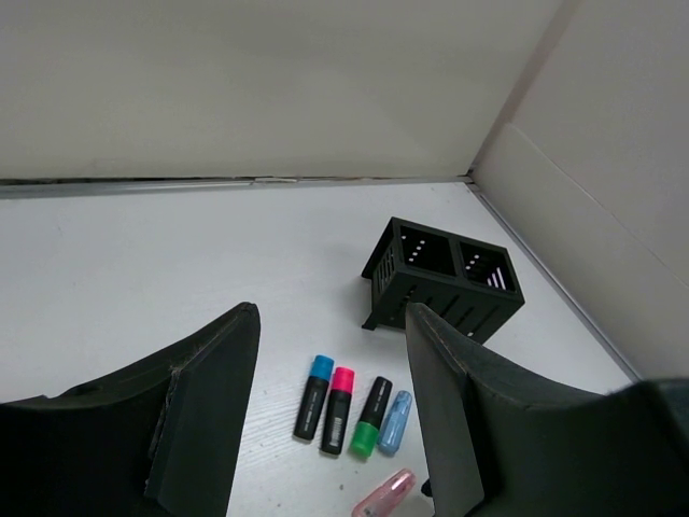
Q: Depth to the spot at pixel x=606, y=324, please. No need to be exact.
A: The spot at pixel x=606, y=324 sits about 81 centimetres away.
Q: the spot at pixel x=567, y=72 vs the spot at pixel x=312, y=340, which is further away
A: The more distant is the spot at pixel x=567, y=72.
Q: What distance is the spot at pixel x=577, y=255 from the camera at? No need to be exact.
A: 85 centimetres, roughly.
Q: Checking: how far is the spot at pixel x=243, y=448 from my camera right now? No need to be exact.
A: Somewhere near 45 centimetres.
Q: Does the spot at pixel x=448, y=263 or the spot at pixel x=618, y=273 sit farther from the camera?
A: Probably the spot at pixel x=618, y=273.
